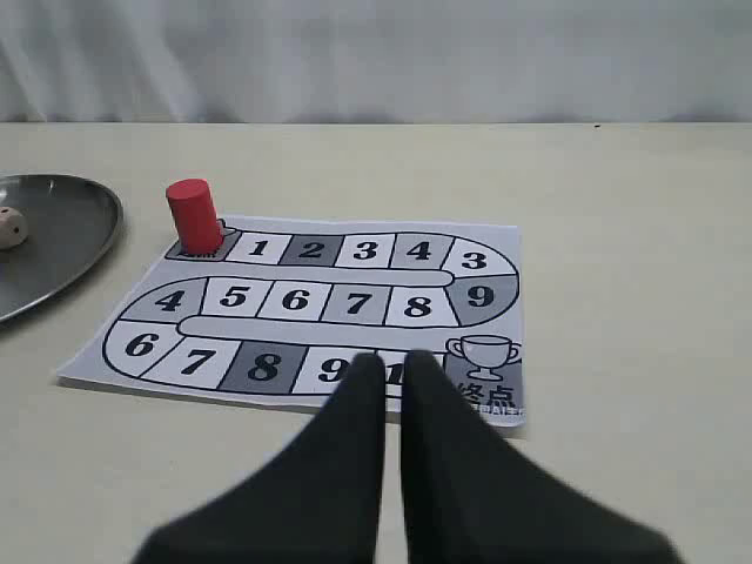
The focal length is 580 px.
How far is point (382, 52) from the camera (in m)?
0.66
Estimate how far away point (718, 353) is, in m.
0.37
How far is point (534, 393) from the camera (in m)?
0.35
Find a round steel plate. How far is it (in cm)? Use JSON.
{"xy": [74, 214], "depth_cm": 55.1}
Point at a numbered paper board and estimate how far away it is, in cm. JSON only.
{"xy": [262, 320], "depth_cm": 41.6}
